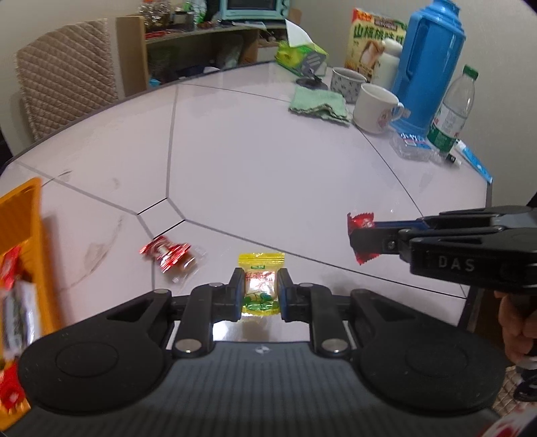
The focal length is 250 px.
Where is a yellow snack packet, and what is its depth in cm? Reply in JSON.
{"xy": [261, 285], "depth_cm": 14.8}
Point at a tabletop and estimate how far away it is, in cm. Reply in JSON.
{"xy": [269, 161], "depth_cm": 36.7}
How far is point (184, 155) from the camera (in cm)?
35.9
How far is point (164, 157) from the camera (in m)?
0.352
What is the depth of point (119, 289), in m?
0.220
